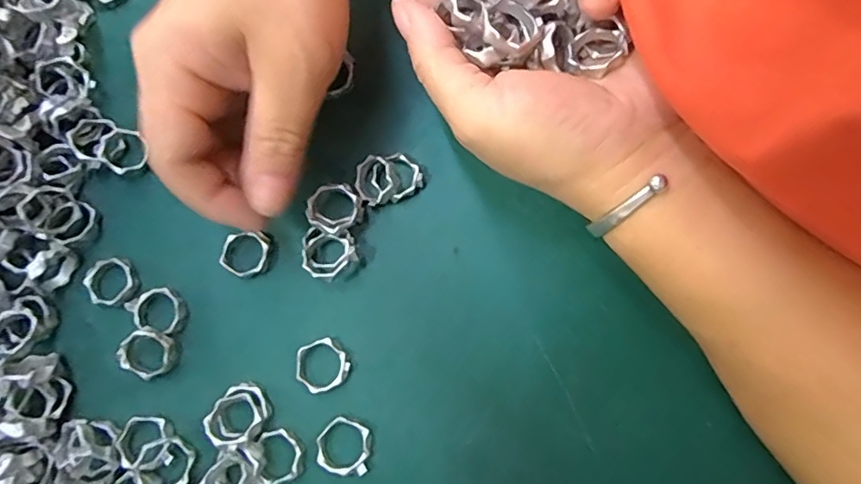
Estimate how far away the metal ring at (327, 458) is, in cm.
21.6
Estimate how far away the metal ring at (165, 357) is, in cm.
22.7
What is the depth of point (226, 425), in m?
0.215
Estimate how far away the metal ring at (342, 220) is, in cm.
23.2
